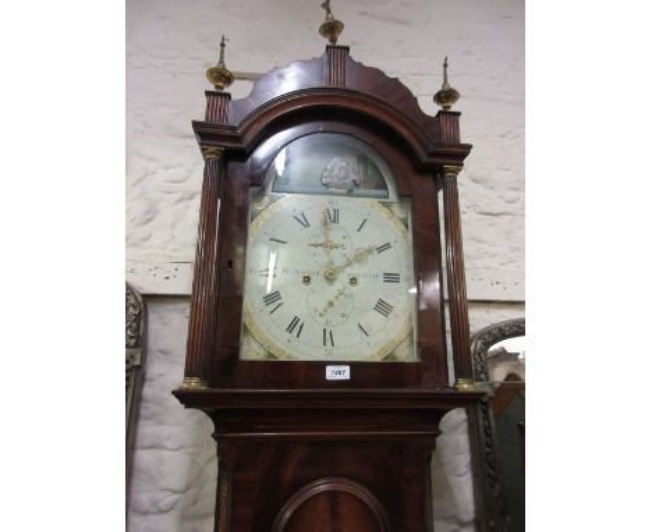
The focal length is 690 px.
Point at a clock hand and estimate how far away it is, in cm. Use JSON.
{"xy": [348, 262], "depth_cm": 131.5}
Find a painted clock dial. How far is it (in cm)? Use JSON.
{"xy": [329, 280], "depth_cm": 130.0}
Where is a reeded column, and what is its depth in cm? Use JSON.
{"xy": [205, 273], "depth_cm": 123.1}
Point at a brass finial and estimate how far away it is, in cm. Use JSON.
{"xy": [220, 71], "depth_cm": 132.4}
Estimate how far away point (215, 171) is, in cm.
128.7
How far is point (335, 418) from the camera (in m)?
1.220
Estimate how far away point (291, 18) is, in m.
1.867
